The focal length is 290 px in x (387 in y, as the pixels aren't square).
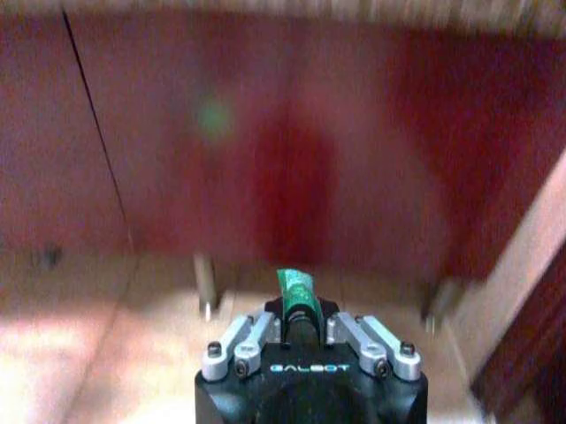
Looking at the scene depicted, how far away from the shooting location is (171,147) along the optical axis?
50.0 cm

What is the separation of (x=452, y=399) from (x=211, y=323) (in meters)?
0.601

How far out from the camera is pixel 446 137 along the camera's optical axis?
472mm

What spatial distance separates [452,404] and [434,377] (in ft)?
0.172

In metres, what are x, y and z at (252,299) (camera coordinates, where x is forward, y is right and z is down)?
(0.810, -0.091, 0.169)

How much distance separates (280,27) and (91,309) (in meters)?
0.730

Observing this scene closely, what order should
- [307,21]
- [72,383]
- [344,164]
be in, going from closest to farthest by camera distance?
[307,21] < [344,164] < [72,383]

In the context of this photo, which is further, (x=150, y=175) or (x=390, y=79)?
(x=150, y=175)

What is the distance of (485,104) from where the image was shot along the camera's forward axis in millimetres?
445

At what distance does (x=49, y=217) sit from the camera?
58.8cm

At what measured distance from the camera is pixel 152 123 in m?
0.478

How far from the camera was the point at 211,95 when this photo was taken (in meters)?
0.452

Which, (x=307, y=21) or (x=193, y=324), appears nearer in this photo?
(x=307, y=21)

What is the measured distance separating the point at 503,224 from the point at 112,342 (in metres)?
0.893

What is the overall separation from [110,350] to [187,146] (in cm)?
46.6

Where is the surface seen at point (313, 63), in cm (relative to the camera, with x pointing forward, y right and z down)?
(42.4, 4.2, -17.2)

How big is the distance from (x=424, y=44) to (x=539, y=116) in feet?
0.719

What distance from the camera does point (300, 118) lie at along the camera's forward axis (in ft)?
1.530

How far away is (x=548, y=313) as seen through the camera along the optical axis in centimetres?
49.8

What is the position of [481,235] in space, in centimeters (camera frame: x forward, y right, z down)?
(56.9, 39.2, 2.5)

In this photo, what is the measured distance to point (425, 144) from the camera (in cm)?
48.1

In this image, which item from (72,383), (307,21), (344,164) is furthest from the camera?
(72,383)

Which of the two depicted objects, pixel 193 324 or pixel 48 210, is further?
pixel 193 324
